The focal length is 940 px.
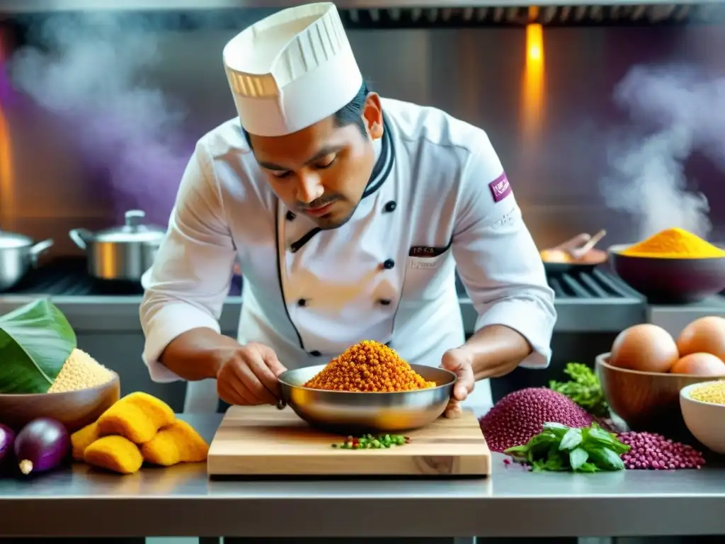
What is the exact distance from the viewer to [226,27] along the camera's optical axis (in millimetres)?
3271

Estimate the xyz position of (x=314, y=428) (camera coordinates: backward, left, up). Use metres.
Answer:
(-1.51, 0.08, -0.25)

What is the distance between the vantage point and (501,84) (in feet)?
10.9

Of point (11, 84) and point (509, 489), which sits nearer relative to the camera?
point (509, 489)

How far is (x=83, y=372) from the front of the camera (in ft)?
5.01

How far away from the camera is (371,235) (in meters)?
1.97

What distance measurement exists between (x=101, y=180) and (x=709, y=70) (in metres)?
2.20

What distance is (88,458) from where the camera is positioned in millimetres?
1416

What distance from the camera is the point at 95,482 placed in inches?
53.7

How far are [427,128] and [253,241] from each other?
1.46 feet

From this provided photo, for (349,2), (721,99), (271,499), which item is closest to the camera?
(271,499)

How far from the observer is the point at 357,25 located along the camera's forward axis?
3.26 meters

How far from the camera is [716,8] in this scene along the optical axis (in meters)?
3.05

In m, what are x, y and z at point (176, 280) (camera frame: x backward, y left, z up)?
(-1.95, 0.39, -0.02)

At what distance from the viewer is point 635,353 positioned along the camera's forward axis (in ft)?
5.23

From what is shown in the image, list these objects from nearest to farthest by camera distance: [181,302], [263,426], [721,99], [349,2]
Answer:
[263,426]
[181,302]
[349,2]
[721,99]

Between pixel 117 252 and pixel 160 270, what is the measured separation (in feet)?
3.08

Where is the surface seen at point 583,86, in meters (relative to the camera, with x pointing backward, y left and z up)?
(-3.32, -0.78, 0.65)

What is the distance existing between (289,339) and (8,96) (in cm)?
180

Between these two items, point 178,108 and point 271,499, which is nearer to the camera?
point 271,499

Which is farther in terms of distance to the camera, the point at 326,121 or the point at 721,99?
the point at 721,99

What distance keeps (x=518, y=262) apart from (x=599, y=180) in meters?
1.53

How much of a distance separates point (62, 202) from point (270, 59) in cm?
198
